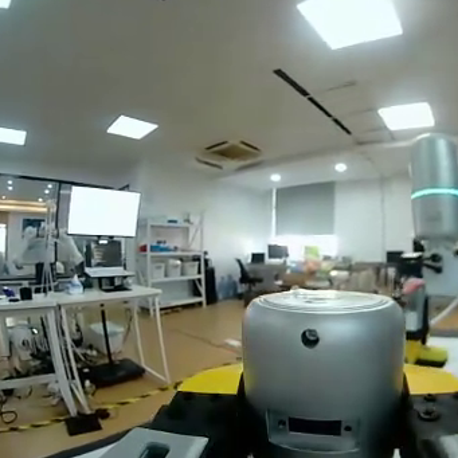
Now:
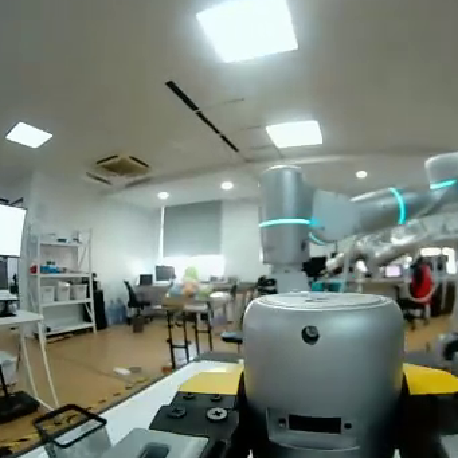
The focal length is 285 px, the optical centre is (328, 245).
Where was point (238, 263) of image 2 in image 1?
[352, 243]
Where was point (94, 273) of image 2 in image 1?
[206, 251]
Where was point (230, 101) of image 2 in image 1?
[341, 86]
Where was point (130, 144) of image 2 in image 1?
[240, 130]
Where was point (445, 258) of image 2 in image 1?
out of view
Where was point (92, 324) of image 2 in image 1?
[201, 298]
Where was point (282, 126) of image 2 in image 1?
[394, 109]
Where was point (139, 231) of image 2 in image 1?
[251, 212]
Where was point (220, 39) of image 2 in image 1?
[326, 27]
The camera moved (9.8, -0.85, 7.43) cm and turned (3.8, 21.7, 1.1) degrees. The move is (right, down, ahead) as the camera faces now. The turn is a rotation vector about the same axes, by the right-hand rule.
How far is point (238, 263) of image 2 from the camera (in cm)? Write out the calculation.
Match in image 1: (352, 243)
Lens distortion: small
With the camera's turn undone = (352, 243) rotated by (-3.8, -21.7, -1.1) degrees = (242, 263)
Shift in x = 242 - 238 = 4 px, too small to triangulate
Depth ≈ 490.7 cm
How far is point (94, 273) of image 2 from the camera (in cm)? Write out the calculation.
Match in image 1: (206, 251)
Lens distortion: too large to triangulate
Depth ≈ 371.0 cm
